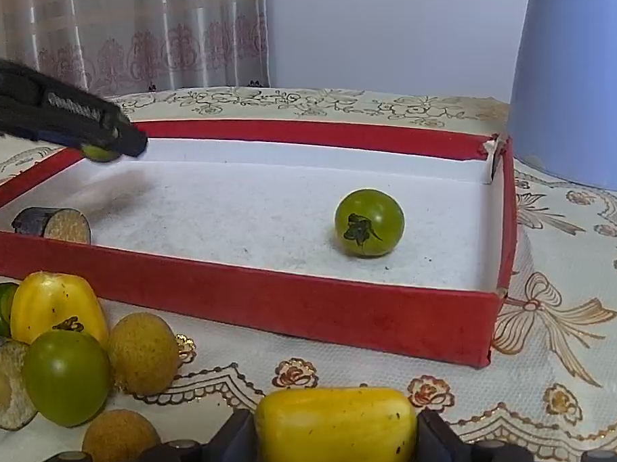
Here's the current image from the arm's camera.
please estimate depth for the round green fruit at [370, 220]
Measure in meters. The camera is 0.242 m from the round green fruit at [370, 220].
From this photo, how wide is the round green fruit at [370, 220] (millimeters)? My estimate is 35 mm.
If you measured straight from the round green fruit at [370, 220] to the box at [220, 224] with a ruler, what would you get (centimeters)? ~10.1 cm
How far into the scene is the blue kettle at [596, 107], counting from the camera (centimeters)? Around 33.6 cm.
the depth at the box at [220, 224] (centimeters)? 29.5 cm from the camera.
